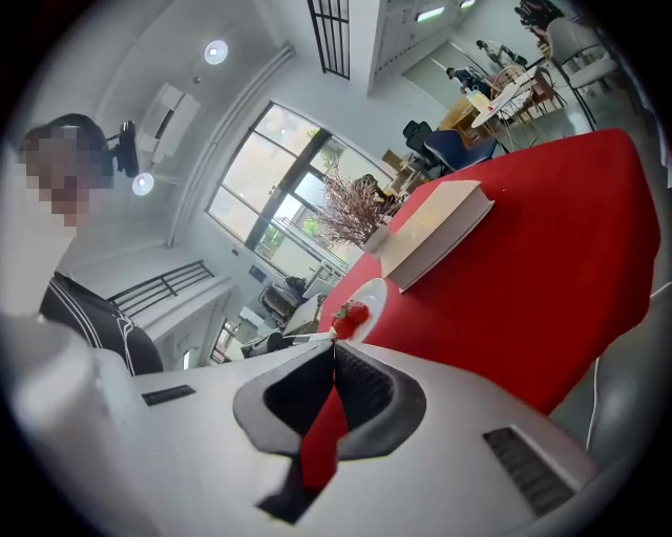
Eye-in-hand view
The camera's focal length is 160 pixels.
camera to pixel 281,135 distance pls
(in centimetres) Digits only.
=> 310.1
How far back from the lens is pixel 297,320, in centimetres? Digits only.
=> 291.4
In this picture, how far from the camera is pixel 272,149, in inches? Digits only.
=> 125.7
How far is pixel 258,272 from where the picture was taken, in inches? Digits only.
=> 148.3
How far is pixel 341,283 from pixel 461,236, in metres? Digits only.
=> 0.551
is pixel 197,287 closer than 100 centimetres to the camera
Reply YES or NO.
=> NO
